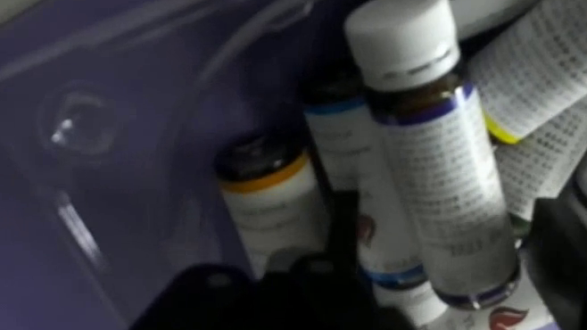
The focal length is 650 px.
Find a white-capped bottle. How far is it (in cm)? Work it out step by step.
Pixel: (401, 27)
Edges: (389, 165), (486, 134)
Size in pixels = √((486 − 389)² + (165 − 134)²) = 102 px
True size ≈ 2.1 cm
Distance from the camera = focal length × true size / size in pixels = 650 × 2.1 / 102 = 13.4 cm
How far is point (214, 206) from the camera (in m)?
0.180
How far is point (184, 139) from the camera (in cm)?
17.1
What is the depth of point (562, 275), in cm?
14.5
